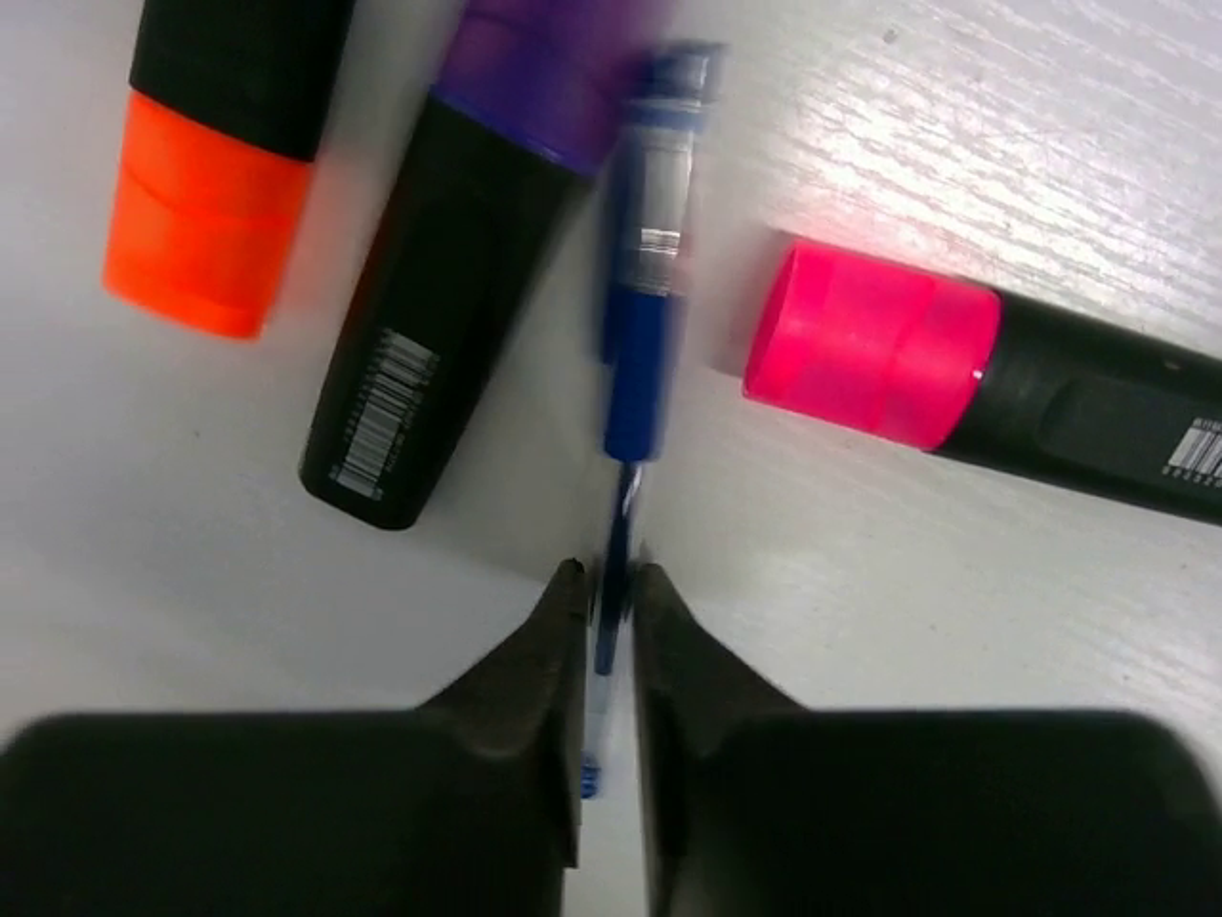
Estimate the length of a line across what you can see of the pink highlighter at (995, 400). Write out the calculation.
Physical span ~ 2.6 cm
Edge pixels: (979, 463), (1022, 298)
Span in the image = sqrt((1022 - 979)**2 + (463 - 298)**2) = 171 px
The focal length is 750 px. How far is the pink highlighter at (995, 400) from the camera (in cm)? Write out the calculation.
Distance from the camera = focal length * physical span / span in the image = 750 * 2.6 / 171 = 11.4 cm
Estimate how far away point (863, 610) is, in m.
0.148
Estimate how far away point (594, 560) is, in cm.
14.9
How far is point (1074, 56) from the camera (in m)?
0.107
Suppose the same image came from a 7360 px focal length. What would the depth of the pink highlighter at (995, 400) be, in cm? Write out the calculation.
Distance from the camera = focal length * physical span / span in the image = 7360 * 2.6 / 171 = 111.9 cm
